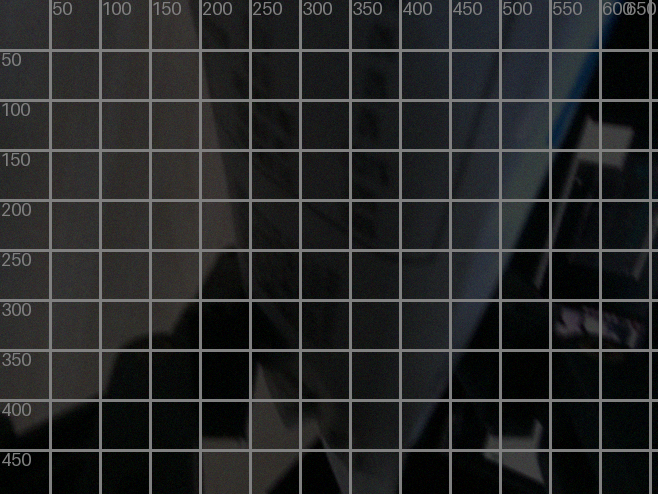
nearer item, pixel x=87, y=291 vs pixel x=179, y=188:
Pixel x=87, y=291
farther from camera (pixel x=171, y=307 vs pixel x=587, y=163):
Pixel x=587, y=163
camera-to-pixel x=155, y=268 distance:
22.0 cm
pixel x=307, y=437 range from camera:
51.9 cm
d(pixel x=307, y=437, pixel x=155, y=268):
37.1 cm
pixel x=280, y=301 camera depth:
7.3 cm
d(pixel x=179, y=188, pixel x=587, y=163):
159.8 cm
